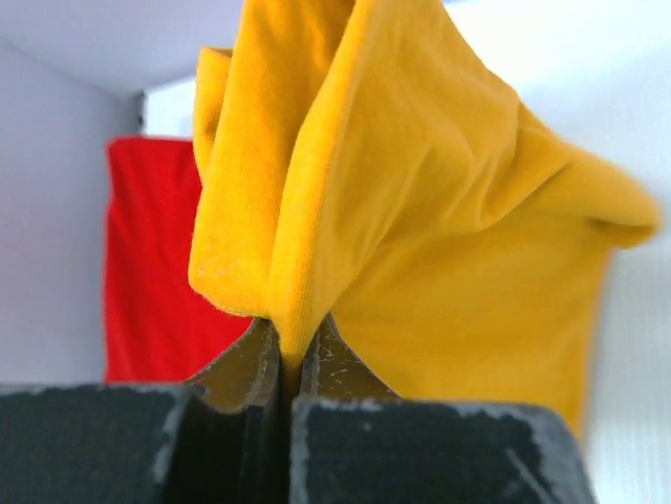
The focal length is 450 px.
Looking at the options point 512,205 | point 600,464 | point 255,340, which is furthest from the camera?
point 600,464

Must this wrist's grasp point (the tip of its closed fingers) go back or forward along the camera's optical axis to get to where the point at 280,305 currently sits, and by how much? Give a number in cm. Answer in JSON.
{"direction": "back", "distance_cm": 4.6}

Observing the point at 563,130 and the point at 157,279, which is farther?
the point at 157,279

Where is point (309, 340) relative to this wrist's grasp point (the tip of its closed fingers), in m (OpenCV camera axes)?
(0.005, 0.002, -0.046)

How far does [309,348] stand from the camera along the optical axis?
0.101 meters

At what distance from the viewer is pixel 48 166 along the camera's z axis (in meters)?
0.408

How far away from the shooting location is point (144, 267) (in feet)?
1.122

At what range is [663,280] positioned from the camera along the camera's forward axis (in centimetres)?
23.9

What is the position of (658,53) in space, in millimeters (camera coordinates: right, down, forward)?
(174, -107, 248)

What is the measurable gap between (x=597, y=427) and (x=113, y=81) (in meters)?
0.489

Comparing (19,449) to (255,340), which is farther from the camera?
(255,340)

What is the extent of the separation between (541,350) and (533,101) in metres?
0.148

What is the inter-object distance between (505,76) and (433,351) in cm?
18.8

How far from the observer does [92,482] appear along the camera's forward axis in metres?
0.029

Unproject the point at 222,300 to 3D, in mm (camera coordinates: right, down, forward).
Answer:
(-29, 13, 117)

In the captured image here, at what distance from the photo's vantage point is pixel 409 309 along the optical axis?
185 millimetres

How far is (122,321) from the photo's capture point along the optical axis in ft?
1.103

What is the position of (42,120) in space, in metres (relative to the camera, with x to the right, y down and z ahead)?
(-0.270, -0.121, 0.405)

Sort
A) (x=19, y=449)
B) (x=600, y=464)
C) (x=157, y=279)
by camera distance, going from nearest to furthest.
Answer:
(x=19, y=449)
(x=600, y=464)
(x=157, y=279)

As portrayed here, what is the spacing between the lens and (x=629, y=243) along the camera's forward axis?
24.4 centimetres

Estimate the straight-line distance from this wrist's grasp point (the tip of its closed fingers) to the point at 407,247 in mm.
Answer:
51

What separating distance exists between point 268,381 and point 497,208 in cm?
14.7

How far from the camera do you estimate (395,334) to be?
183 mm

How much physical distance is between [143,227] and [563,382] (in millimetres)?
301

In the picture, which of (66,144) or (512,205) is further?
(66,144)

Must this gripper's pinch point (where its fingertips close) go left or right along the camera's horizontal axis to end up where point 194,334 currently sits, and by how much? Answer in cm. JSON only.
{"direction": "left", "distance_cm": 9.3}

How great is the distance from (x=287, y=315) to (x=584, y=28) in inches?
10.54
